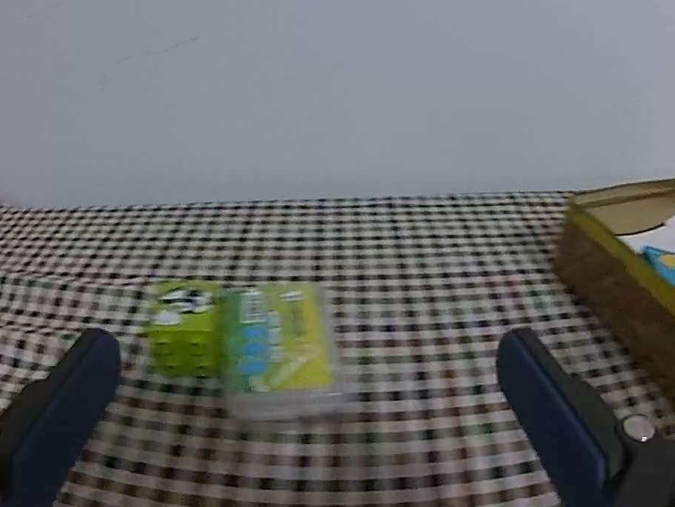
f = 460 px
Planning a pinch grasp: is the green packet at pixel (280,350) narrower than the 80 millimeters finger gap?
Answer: Yes
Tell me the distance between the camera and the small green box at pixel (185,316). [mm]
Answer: 195 millimeters
